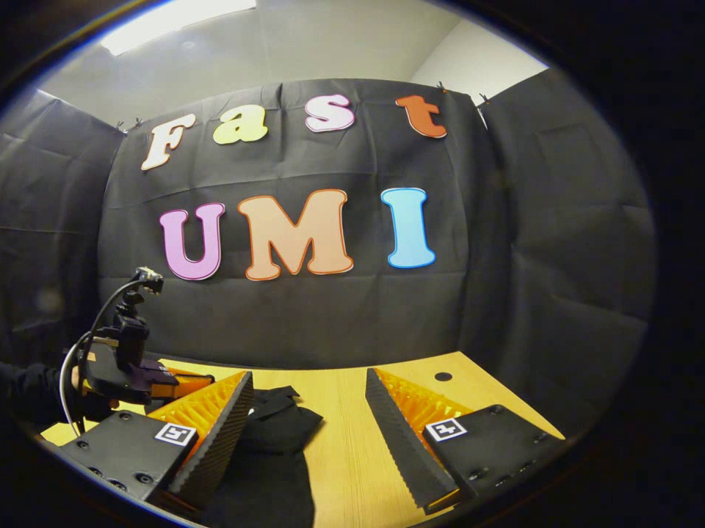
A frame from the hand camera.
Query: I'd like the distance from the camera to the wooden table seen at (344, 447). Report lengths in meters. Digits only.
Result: 0.328
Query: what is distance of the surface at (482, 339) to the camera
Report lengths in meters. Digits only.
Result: 0.818
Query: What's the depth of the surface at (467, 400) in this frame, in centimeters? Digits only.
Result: 47.2
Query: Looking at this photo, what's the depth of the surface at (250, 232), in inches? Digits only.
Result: 29.0
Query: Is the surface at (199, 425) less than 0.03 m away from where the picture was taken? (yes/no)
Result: no
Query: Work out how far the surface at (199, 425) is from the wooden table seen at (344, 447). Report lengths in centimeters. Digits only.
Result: 41.8
